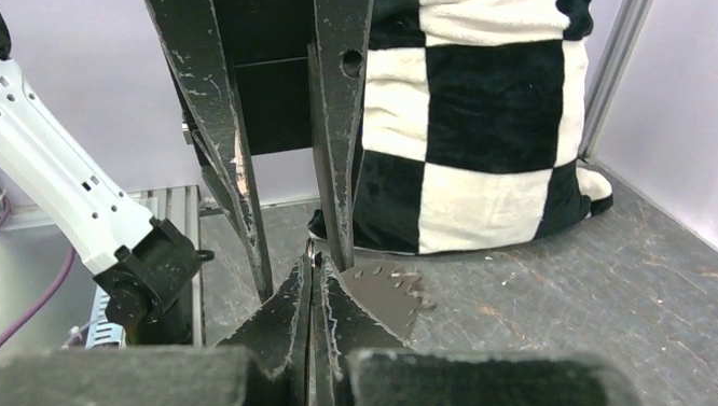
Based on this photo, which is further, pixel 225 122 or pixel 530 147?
pixel 530 147

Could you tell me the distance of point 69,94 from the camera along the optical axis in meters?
0.63

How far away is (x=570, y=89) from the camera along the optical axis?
1.846ft

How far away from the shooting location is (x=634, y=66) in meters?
0.82

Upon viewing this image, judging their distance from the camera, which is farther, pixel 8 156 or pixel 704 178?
pixel 704 178

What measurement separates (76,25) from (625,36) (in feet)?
2.75

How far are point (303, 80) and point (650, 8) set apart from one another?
2.630 feet

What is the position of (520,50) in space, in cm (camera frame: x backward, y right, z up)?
(-52.3, 17.2, 16.5)

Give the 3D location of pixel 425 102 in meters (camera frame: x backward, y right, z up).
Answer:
(-0.554, 0.076, 0.116)

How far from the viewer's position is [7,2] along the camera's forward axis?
1.783 feet

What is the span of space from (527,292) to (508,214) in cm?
10.0

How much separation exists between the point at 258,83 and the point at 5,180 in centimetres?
67.0

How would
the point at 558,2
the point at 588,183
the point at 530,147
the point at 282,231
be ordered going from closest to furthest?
the point at 558,2 → the point at 530,147 → the point at 282,231 → the point at 588,183

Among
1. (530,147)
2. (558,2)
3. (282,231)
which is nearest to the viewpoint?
(558,2)

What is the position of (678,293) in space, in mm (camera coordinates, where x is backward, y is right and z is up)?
(-617, 400, -115)

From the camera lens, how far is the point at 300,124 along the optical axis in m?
0.20

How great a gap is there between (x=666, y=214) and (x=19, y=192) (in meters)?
0.99

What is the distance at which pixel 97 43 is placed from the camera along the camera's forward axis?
600 mm

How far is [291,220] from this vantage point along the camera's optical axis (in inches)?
27.46

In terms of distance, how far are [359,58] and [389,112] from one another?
0.42 metres

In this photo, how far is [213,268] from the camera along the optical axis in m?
0.60

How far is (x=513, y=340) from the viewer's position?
53.9cm
